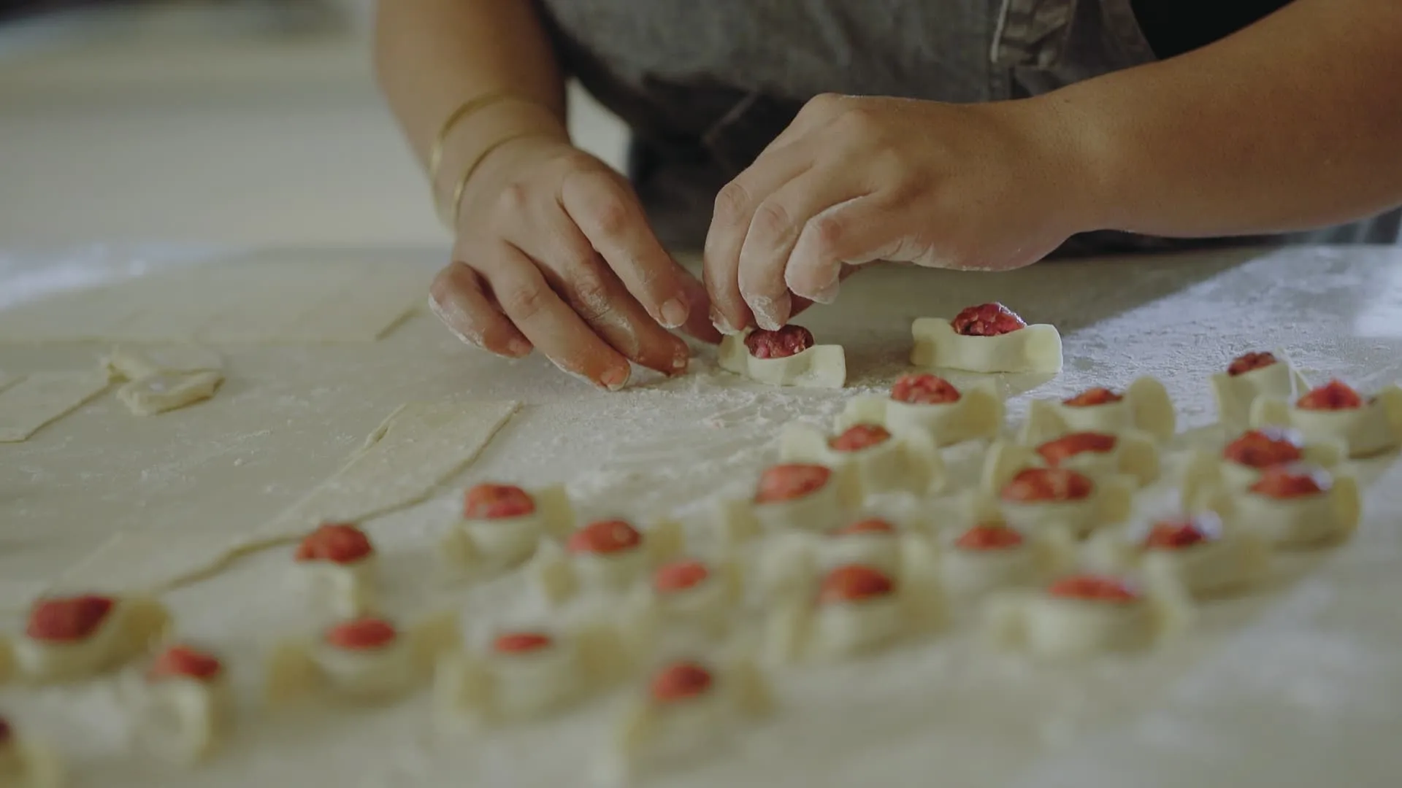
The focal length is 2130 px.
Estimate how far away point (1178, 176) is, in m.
0.729
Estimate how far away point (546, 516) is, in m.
0.624
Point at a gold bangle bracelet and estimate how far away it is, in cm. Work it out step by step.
Location: (473, 170)
Endpoints: (440, 217), (534, 130)
Apparent size = sqrt((534 - 440)**2 + (217 - 130)**2) = 128 px
Physical size ~ 5.1 cm
Distance from the camera = focal length * physical size / apparent size = 2130 * 5.1 / 128 = 84.9 cm
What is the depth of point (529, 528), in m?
0.612
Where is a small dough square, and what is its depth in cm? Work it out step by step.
Location: (161, 360)
Endpoints: (103, 362), (222, 359)
Apparent size = sqrt((222 - 103)**2 + (362 - 359)**2) = 119 px
Physical size ~ 4.6 cm
Distance from the camera = focal length * physical size / apparent size = 2130 * 4.6 / 119 = 82.3 cm
